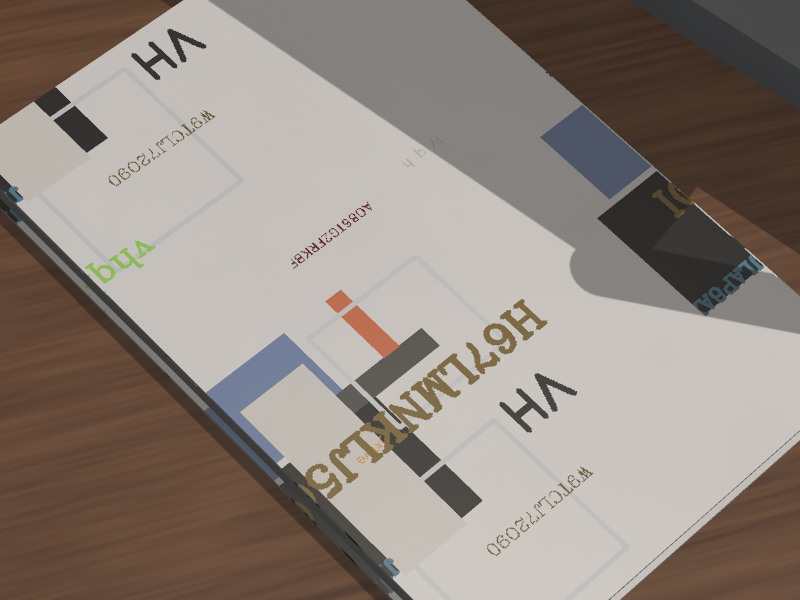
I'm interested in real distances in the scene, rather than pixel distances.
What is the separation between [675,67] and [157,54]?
0.13 meters

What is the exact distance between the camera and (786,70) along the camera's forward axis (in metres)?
0.63

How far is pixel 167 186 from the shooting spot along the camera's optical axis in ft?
1.96

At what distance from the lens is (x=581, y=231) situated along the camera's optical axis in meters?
0.60

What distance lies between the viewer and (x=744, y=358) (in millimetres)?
589

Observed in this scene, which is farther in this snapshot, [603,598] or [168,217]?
[168,217]

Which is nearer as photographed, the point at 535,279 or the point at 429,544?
the point at 429,544

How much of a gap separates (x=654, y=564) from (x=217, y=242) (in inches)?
4.73

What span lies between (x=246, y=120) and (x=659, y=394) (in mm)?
114

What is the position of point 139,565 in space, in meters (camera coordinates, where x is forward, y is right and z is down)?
(0.557, -0.055, 0.056)

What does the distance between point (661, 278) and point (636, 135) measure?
1.83 inches

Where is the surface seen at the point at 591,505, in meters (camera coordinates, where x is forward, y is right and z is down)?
(0.566, 0.041, 0.044)

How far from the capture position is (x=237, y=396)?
1.871 ft

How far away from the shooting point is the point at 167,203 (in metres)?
0.59

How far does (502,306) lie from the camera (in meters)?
0.59

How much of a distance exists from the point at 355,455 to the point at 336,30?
0.11 m

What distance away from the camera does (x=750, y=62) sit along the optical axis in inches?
25.07

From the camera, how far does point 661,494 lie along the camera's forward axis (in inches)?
22.40

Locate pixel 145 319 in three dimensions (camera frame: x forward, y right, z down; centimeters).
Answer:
(57.8, -5.6, 0.4)

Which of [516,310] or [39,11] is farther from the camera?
[39,11]

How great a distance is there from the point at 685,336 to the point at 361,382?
7.4 centimetres
